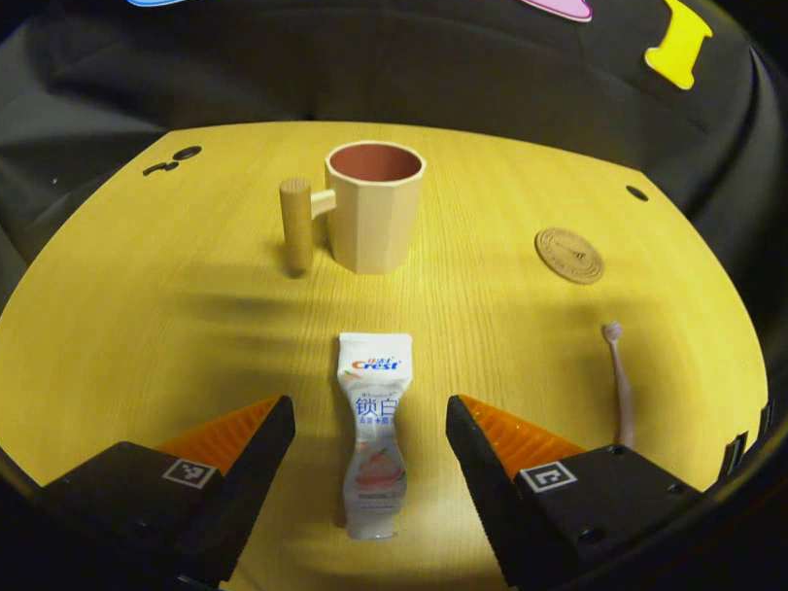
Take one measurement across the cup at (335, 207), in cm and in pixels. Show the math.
Actual size: about 9.6 cm
Endpoints: (282, 207), (417, 207)
Apparent size = 417 - 282 = 135 px
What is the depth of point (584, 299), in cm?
25.5
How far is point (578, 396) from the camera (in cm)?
18.8
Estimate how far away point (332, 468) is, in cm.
15.5
